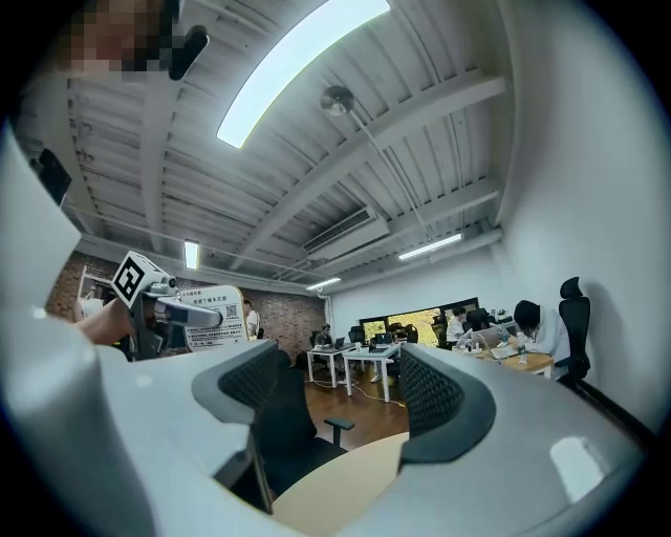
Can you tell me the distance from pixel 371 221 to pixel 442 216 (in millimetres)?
1170

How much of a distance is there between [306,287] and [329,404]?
3.095m

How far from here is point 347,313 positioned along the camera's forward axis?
516.8cm

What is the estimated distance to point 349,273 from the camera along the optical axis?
5010mm

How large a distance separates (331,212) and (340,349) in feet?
8.981

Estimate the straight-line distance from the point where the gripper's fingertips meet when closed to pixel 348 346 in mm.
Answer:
3789

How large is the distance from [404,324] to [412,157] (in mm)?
3910

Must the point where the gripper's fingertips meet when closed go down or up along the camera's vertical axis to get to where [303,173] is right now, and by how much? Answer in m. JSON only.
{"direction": "up", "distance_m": 1.137}

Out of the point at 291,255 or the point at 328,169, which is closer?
the point at 328,169

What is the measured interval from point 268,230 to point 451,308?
4208mm

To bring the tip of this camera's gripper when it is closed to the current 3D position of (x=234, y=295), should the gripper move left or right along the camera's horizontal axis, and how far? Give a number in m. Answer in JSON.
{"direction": "left", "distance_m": 0.161}

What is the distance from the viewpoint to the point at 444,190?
201.8cm

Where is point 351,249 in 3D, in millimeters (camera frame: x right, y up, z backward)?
(254, 325, -2905)

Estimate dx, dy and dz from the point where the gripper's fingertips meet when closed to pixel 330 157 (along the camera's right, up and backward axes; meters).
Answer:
(-0.066, 1.159, -1.325)

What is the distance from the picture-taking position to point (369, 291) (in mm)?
4765

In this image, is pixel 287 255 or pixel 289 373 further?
pixel 287 255

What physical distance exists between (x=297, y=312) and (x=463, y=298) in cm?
466.1

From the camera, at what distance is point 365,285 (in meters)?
4.865

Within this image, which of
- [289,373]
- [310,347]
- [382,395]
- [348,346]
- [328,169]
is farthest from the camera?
[310,347]

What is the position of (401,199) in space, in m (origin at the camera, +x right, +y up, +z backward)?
(0.955, 1.015, -2.217)

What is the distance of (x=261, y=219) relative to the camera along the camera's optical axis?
2351mm

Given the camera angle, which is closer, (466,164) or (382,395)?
(466,164)

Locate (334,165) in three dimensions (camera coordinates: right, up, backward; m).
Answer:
(-0.028, 0.950, -1.341)

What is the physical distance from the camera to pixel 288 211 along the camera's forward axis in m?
1.846

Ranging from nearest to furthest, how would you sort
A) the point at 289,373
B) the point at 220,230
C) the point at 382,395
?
the point at 289,373, the point at 382,395, the point at 220,230

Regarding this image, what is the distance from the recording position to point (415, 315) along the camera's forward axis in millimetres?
3876

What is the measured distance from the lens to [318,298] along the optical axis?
5.686 m
